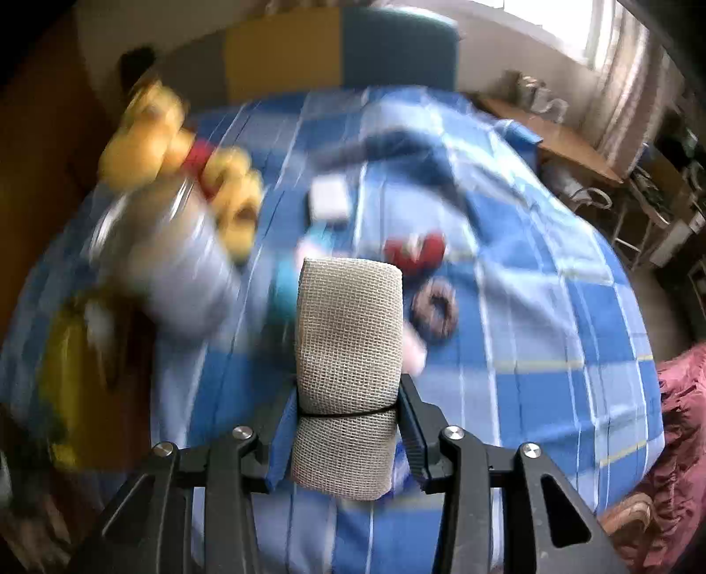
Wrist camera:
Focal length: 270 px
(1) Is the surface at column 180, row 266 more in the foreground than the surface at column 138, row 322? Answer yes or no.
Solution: yes
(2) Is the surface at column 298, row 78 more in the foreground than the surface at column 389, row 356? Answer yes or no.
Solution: no
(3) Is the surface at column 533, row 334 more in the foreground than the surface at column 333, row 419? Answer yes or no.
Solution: no
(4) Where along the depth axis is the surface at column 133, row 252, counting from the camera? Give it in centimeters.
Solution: ~16.8 centimeters
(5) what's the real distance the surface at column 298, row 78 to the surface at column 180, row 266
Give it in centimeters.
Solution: ~78.0 centimeters
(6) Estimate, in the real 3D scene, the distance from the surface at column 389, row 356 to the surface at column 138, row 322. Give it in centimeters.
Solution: ~31.2 centimeters
